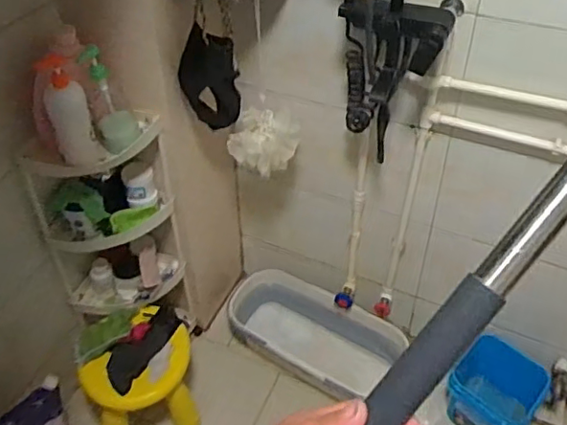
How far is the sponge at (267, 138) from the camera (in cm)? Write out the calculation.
Edges: (279, 111), (249, 170)
True size ≈ 16.1 cm
Size in pixels = sqrt((279 - 249)^2 + (170 - 111)^2) = 66 px
Focal length ≈ 570 px
Depth = focal length * true size / size in pixels = 570 * 16.1 / 66 = 139.0 cm
